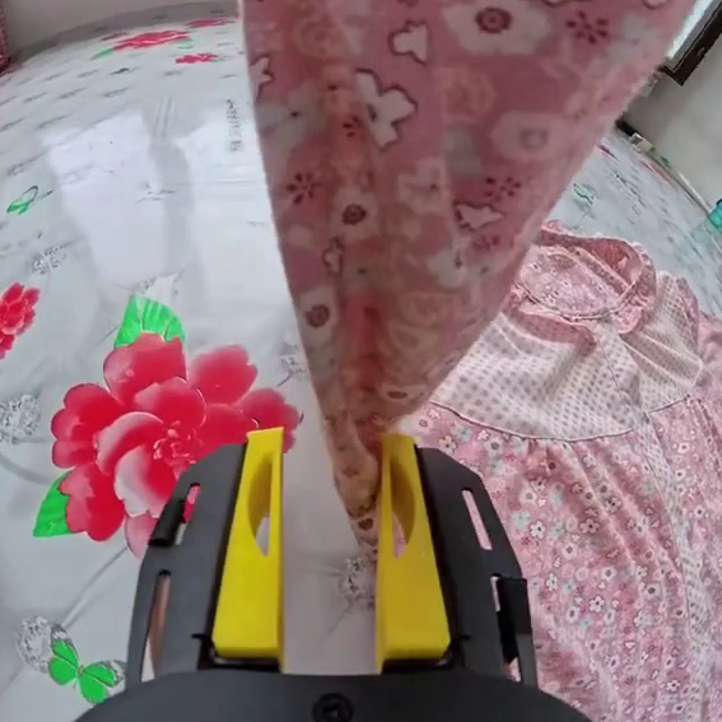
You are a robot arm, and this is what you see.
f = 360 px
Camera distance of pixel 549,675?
13.3 cm
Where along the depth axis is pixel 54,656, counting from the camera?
9.4 cm
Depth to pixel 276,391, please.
20.0 cm
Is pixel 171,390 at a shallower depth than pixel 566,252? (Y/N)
Y
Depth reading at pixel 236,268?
24.1 cm
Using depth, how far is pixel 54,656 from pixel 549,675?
27.3 cm
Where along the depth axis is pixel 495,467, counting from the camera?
19.5 cm
